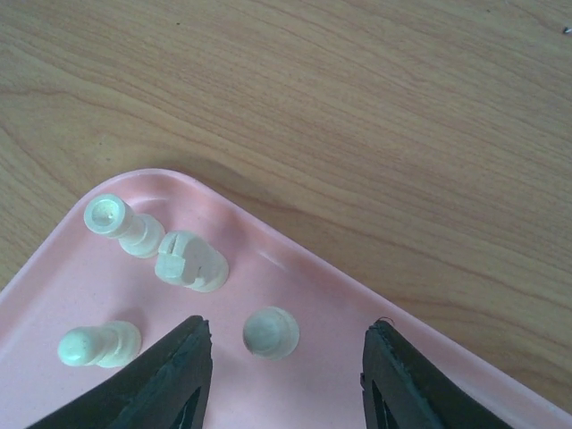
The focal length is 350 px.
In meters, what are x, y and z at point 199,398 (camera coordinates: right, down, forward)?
(-0.021, 0.045, 0.086)

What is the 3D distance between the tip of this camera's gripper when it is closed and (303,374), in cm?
3.1

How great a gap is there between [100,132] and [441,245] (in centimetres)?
15.2

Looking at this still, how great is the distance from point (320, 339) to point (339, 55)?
0.123 metres

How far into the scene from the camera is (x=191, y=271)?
10.2 cm

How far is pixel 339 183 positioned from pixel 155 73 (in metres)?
0.101

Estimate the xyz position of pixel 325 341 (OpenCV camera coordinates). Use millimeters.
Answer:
(14, 44, 121)

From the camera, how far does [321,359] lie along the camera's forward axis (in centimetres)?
11.9

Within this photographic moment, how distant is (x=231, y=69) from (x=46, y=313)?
127mm

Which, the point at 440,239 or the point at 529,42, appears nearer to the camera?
the point at 440,239

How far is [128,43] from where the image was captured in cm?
17.0

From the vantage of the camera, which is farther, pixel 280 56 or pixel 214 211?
pixel 280 56

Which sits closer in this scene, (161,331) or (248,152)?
(161,331)

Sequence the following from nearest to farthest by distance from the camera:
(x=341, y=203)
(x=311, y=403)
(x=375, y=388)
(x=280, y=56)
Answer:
1. (x=375, y=388)
2. (x=311, y=403)
3. (x=341, y=203)
4. (x=280, y=56)

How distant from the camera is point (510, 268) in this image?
127 millimetres

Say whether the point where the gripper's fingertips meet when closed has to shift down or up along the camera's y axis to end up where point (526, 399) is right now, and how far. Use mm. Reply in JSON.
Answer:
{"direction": "down", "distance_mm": 21}

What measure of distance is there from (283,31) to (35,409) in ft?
0.598

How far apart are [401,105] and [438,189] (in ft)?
0.131

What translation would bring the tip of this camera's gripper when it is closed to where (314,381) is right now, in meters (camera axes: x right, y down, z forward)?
(0.008, 0.023, 0.022)

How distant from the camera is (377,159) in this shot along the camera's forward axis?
5.64 inches

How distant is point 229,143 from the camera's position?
0.150 metres

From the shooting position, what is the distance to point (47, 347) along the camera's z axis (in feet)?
0.413

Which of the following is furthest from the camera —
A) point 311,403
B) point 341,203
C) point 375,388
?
point 341,203

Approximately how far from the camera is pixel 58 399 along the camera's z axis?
0.395 feet

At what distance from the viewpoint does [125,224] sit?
0.111 m

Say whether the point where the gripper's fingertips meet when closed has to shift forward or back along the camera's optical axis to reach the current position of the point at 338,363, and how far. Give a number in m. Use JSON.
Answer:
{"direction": "forward", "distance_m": 0.023}

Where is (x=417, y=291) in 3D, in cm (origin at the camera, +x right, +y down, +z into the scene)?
(4.8, 2.8, 12.7)
